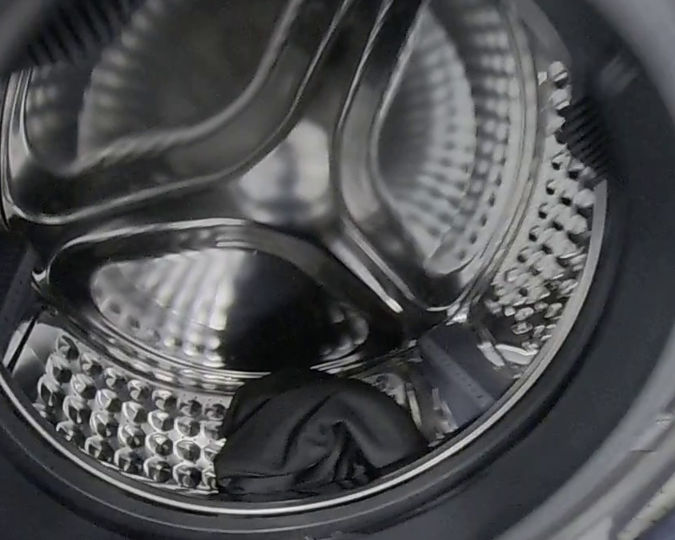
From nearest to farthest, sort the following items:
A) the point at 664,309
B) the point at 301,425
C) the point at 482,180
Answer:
the point at 664,309 < the point at 301,425 < the point at 482,180

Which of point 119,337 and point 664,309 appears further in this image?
point 119,337

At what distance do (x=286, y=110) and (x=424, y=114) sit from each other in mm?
128

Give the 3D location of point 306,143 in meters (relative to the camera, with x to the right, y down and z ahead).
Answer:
(-0.029, -0.104, 0.355)

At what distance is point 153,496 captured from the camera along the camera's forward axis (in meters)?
0.227

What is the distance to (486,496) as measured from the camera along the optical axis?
228mm

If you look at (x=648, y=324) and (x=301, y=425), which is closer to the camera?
(x=648, y=324)

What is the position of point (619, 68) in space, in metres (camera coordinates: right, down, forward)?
(0.067, -0.056, 0.086)

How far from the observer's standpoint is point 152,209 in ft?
1.243

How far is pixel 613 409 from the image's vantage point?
174mm

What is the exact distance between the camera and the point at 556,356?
22.1cm

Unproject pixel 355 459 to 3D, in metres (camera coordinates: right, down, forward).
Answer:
(0.006, 0.136, 0.290)

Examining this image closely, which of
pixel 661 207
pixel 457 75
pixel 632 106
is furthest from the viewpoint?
pixel 457 75

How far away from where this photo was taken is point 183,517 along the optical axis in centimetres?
22.8

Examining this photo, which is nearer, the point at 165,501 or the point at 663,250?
the point at 663,250

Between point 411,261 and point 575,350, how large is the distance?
25.6cm

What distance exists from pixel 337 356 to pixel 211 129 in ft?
0.918

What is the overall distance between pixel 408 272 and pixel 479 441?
23.0 cm

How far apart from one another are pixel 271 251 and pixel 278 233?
24 mm

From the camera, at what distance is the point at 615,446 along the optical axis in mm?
178

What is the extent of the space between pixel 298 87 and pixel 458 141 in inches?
6.68

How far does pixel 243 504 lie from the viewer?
10.08 inches

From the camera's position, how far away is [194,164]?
358 millimetres
